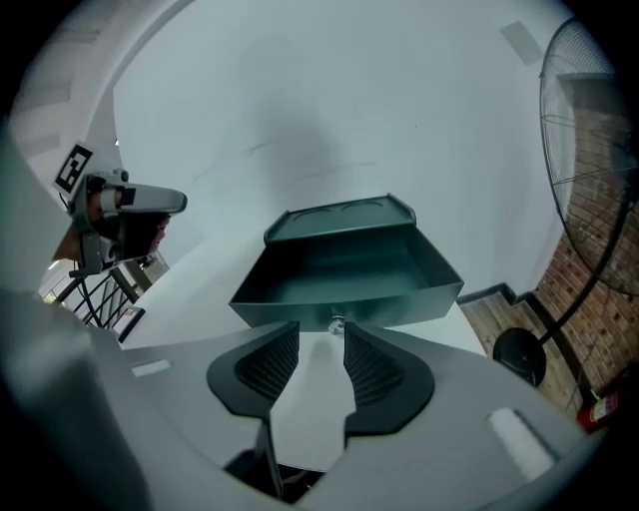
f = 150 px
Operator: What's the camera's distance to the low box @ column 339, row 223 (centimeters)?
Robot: 24.2 centimeters
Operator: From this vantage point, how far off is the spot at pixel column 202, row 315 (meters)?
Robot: 0.238 meters
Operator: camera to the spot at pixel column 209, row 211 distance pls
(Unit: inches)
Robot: 22.2 inches
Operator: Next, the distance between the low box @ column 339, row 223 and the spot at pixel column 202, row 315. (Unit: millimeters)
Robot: 315 millimeters
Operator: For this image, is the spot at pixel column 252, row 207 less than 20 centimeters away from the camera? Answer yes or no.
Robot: No
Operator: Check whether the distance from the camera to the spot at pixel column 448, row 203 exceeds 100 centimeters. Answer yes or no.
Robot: No
